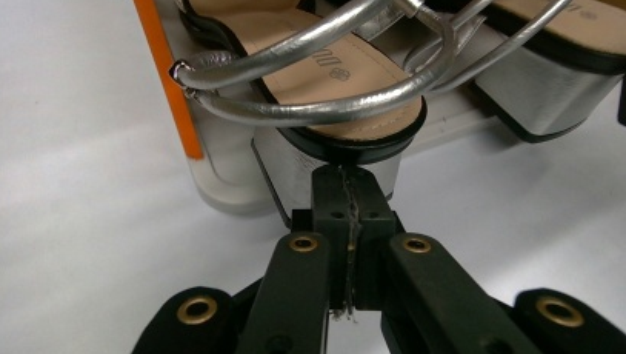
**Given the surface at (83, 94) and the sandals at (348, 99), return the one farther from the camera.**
The surface at (83, 94).

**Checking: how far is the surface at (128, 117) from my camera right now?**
~17.7 centimeters.

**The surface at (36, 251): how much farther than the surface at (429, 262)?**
~7.5 centimeters.

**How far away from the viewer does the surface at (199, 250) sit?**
~15.1 centimeters.

